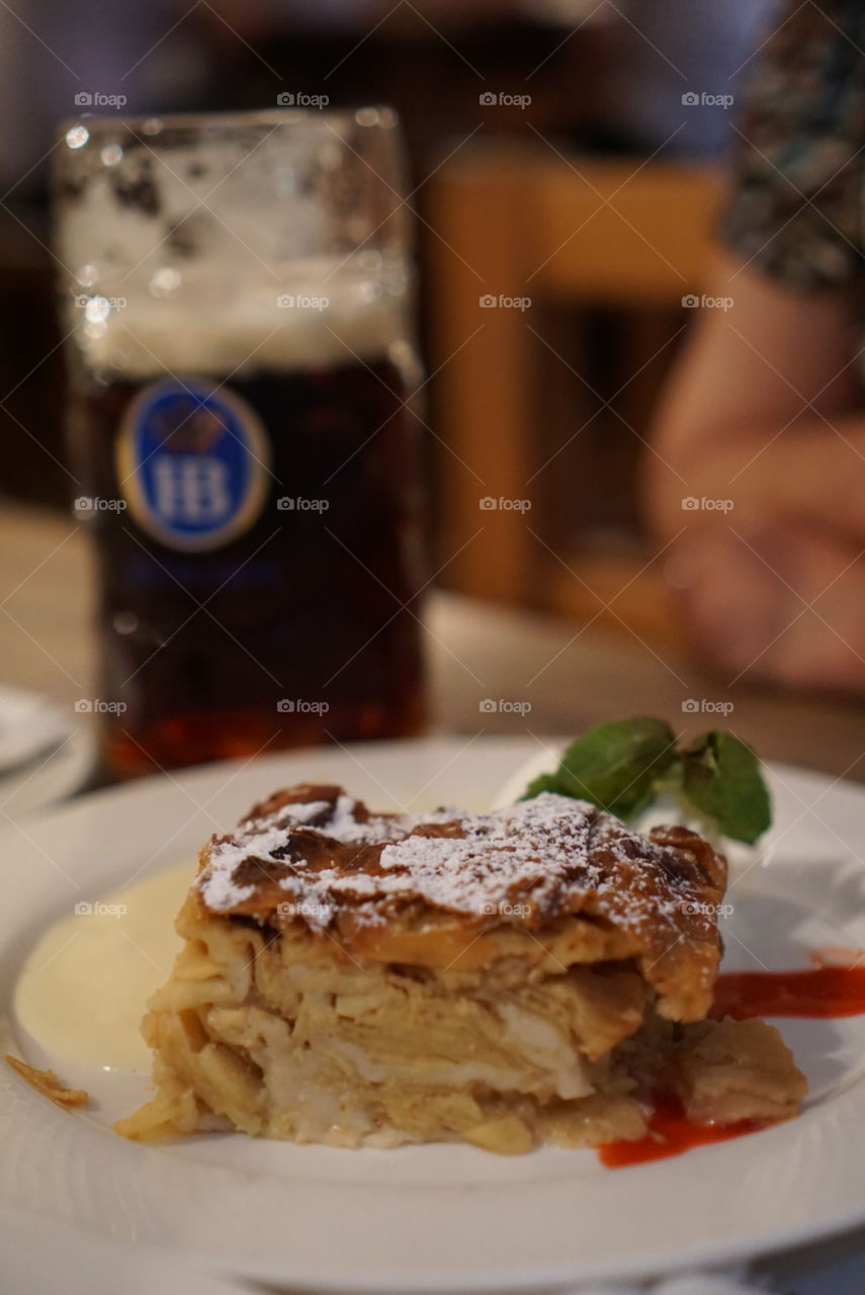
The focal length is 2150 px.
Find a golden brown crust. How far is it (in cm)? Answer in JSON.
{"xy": [477, 884], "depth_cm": 37.8}
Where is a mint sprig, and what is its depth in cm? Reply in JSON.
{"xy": [658, 768], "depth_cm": 44.5}
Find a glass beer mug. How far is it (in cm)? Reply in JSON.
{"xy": [242, 429], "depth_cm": 50.3}
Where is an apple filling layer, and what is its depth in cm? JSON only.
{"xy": [449, 983], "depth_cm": 37.9}
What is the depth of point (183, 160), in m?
0.511
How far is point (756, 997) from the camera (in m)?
0.405
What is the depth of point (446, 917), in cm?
37.5
